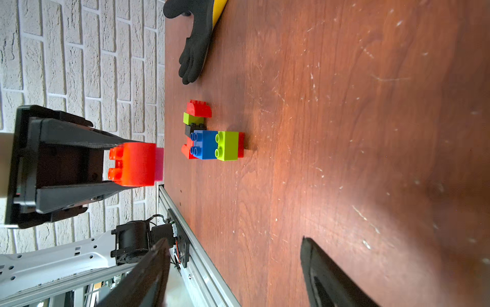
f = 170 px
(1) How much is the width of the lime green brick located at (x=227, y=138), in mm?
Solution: 23 mm.
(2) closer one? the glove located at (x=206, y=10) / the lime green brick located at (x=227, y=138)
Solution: The lime green brick.
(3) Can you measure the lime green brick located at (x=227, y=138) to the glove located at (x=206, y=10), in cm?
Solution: 21.5 cm.
